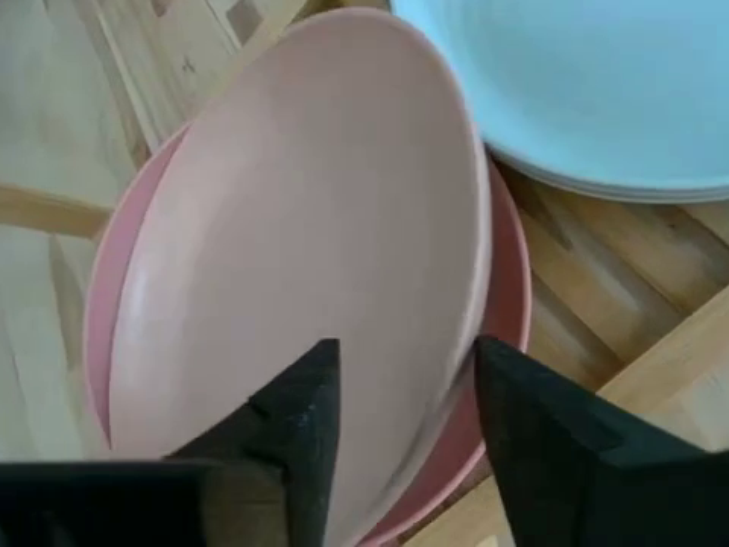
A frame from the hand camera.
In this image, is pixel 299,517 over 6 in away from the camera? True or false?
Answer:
False.
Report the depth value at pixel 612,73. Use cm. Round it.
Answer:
19 cm.
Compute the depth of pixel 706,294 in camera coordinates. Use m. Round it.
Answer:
0.17 m.
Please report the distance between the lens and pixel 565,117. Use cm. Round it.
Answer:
19 cm.
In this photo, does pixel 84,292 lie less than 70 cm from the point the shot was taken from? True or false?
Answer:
True.
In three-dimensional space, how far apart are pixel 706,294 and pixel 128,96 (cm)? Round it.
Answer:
34 cm.
